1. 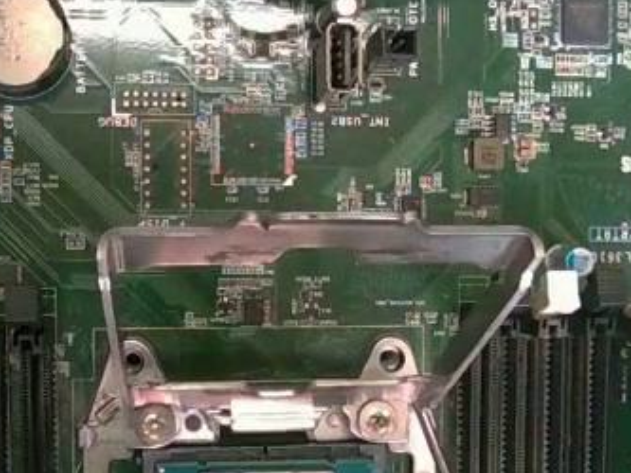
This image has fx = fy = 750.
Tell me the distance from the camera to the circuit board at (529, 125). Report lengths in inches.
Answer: 7 inches
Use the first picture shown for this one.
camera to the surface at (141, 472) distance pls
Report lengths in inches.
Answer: 6 inches
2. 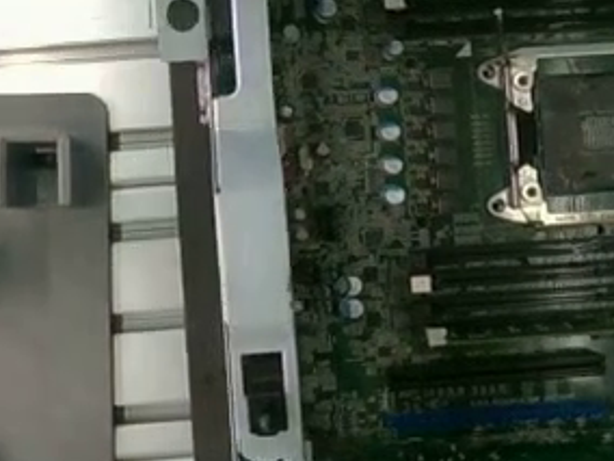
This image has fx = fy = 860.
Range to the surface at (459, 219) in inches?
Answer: 14 inches
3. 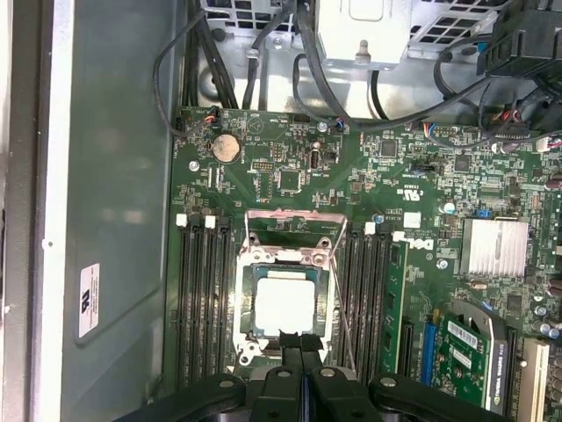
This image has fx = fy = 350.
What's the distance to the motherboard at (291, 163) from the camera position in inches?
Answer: 10 inches
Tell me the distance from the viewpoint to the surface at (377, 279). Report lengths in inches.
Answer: 11 inches
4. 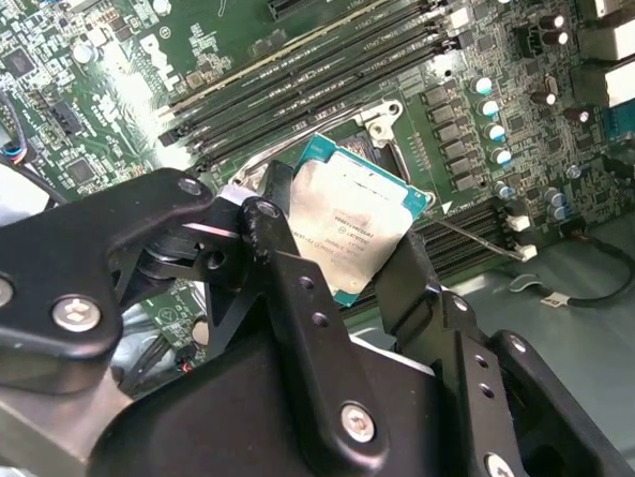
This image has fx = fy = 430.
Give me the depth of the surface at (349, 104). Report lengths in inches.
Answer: 9 inches
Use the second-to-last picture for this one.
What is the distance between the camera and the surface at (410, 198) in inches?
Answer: 11 inches
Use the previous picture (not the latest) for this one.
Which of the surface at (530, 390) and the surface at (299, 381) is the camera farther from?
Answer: the surface at (530, 390)
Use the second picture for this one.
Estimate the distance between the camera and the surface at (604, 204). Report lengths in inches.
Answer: 15 inches
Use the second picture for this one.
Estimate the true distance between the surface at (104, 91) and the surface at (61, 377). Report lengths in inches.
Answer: 5 inches
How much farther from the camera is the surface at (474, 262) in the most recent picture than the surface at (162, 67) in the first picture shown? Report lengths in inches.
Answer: 4 inches
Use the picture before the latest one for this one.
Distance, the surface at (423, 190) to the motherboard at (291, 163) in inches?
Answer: 4 inches
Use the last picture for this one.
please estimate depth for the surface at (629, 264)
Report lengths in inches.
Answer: 9 inches
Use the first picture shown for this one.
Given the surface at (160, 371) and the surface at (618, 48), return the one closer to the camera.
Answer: the surface at (160, 371)
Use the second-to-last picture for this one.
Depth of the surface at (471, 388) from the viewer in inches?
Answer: 8 inches
